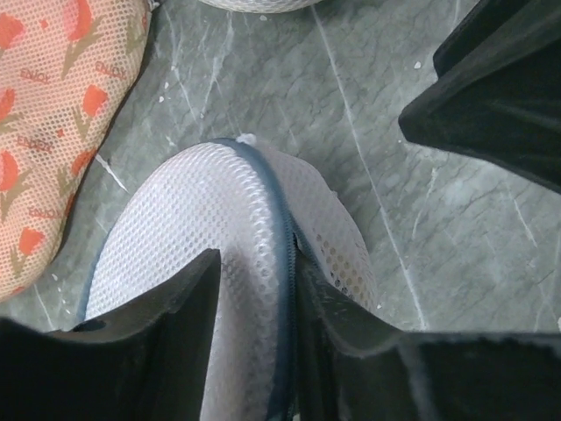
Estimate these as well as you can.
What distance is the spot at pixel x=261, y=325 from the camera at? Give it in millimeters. 126 mm
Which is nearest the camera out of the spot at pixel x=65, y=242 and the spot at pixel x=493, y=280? the spot at pixel x=493, y=280
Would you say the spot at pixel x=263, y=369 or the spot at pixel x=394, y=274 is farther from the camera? the spot at pixel x=394, y=274
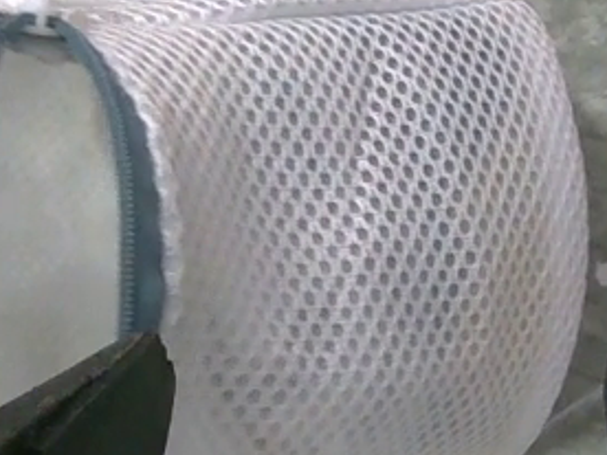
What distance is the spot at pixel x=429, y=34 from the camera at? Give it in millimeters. 210 mm
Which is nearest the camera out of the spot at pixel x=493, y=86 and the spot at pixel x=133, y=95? the spot at pixel x=133, y=95
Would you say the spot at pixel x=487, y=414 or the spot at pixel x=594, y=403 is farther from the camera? the spot at pixel x=594, y=403
